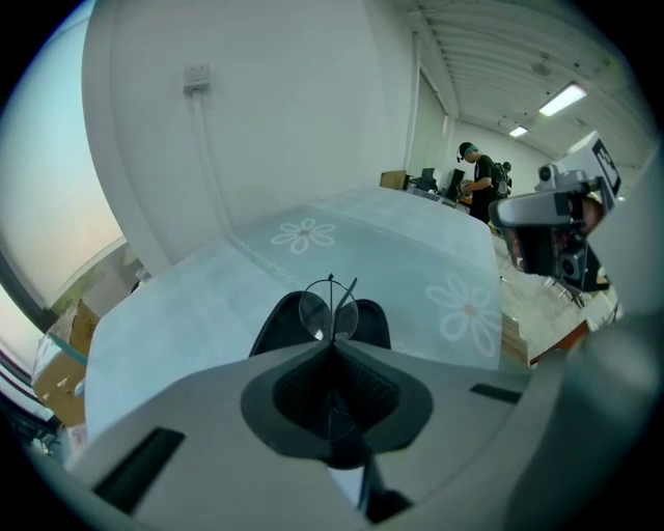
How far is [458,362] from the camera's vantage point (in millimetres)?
145

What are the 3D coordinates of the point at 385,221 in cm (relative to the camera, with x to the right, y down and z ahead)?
(15.3, -12.2, 42.1)

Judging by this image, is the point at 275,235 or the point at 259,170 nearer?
the point at 275,235

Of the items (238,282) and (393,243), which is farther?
(393,243)

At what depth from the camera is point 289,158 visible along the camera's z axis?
621mm

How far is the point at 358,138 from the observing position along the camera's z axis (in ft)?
2.81

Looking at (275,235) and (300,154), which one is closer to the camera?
(275,235)

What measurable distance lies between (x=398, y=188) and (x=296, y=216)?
5.121 feet

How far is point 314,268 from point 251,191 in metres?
0.52

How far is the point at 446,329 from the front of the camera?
0.596 ft

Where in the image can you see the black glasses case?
(272, 325)

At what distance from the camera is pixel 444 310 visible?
20.4 cm

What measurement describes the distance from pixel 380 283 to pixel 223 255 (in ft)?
1.08

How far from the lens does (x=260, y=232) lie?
375mm

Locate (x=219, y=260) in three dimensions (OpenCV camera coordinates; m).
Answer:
(-0.239, -0.008, 0.294)

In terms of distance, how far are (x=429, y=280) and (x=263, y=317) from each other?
10.91 inches

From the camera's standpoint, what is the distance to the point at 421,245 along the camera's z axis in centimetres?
33.4

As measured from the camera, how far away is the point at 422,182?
294.1 centimetres
